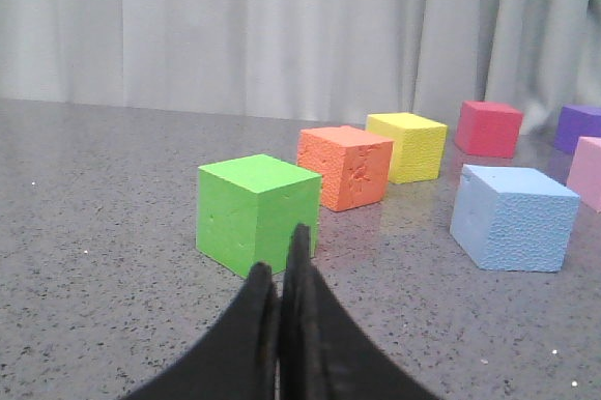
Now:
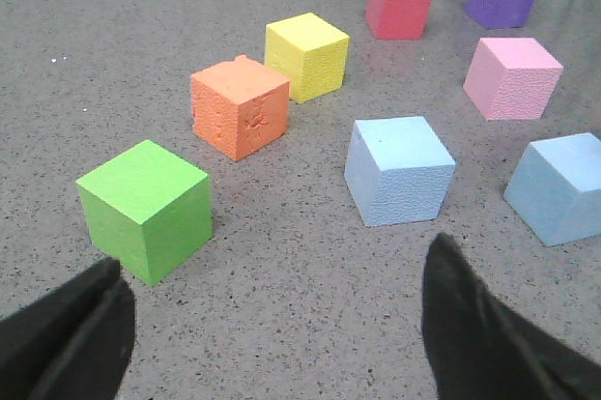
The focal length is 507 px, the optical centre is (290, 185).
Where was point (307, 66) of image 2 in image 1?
[406, 146]
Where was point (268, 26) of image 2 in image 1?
[369, 116]
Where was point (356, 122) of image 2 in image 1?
[466, 166]
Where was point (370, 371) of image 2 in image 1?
[506, 382]
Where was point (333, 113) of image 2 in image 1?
[431, 192]
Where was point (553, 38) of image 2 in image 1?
out of view
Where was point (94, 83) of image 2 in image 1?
[205, 157]
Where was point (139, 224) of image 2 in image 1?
[256, 193]
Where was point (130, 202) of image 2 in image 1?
[247, 182]
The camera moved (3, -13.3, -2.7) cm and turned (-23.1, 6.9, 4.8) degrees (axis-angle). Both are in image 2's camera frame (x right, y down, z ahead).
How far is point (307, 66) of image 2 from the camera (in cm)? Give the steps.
Match in image 1: (406, 146)
Lens distortion: small
Without the rotation = (406, 146) rotated by (23.1, -6.9, -4.8) degrees = (340, -84)
Disparity in y = -84 - 66 = -150 px
Pixels from centre = -84 - 185 = -269 px
Depth = (focal length · move down - pixels from centre · move ahead) / disparity = (507 · (-13.3) - (-269) · (-2.7)) / (-150) = (-6743.1 - 726.3) / (-150) = -7469.4 / (-150) = 49.8 cm
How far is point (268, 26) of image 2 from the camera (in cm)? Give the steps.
Match in image 1: (369, 116)
Lens distortion: small
Without the rotation = (369, 116) rotated by (23.1, -6.9, -4.8) degrees = (298, -121)
Disparity in y = -121 - 26 = -147 px
Pixels from centre = -121 - 185 = -306 px
Depth = (focal length · move down - pixels from centre · move ahead) / disparity = (507 · (-13.3) - (-306) · (-2.7)) / (-147) = (-6743.1 - 826.2) / (-147) = -7569.3 / (-147) = 51.5 cm
